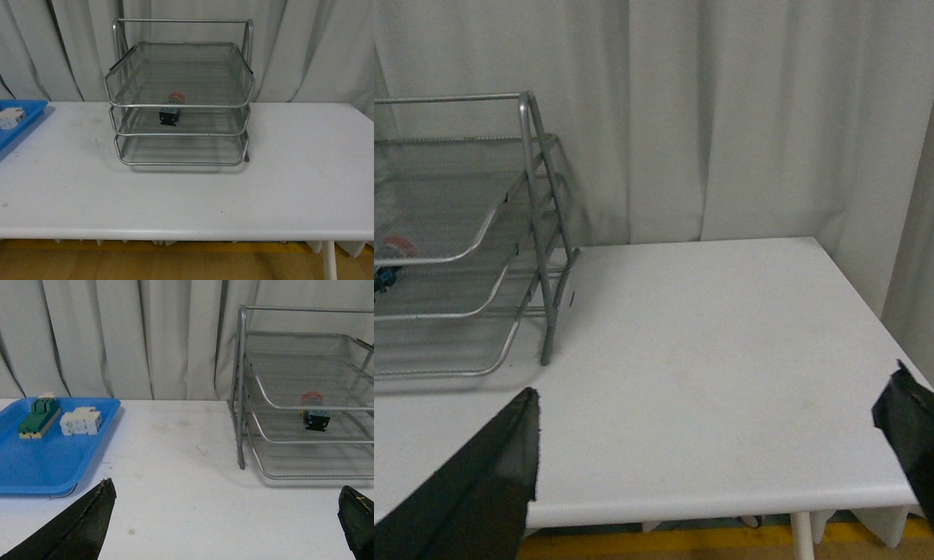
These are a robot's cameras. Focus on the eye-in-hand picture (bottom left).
Prompt: Let's figure out how wide the white block at (80, 422) is. No need to be exact. Tell me briefly.
Response: 9 cm

Prompt: Taking depth into account, what's the distance between the green-and-cream block at (37, 417) and the white block at (80, 422)? No need to be exact. Tell me briefly.
Response: Looks like 11 cm.

Prompt: How long is the green-and-cream block at (37, 417) please? No need to be exact. Answer in a sentence.
Response: My estimate is 12 cm.

Prompt: How far does the white block at (80, 422) lie from the point of view of this shot? No need to be exact. Tell me briefly.
Response: Depth: 58 cm.

